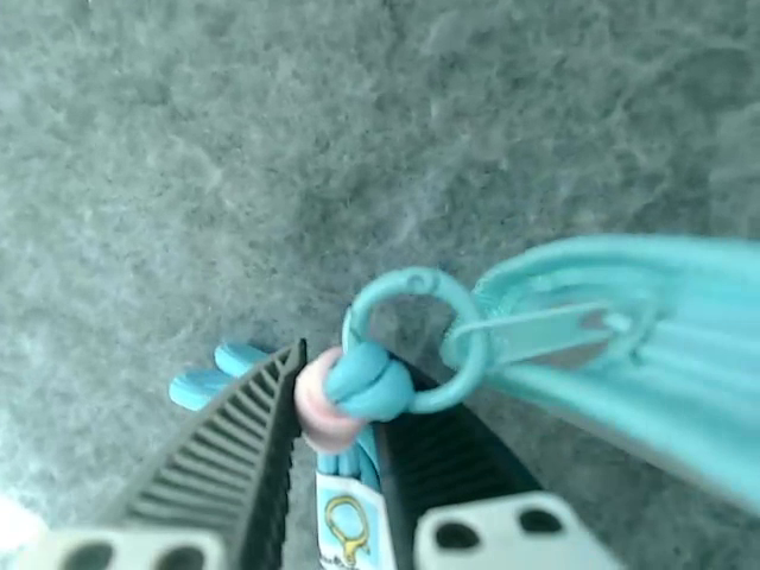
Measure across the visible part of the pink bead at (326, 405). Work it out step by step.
Physical span ≈ 1.9 cm
Opposite edges: (313, 361), (341, 450)
Span in pixels = √((341 - 313)² + (450 - 361)²) = 93 px
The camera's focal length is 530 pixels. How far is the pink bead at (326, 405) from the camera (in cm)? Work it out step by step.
Depth = focal length × physical span / span in pixels = 530 × 1.9 / 93 = 10.8 cm
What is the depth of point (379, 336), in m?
0.14
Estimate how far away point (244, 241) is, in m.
0.14
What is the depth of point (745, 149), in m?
0.13
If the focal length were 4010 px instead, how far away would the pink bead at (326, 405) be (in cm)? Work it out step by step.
Depth = focal length × physical span / span in pixels = 4010 × 1.9 / 93 = 81.9 cm
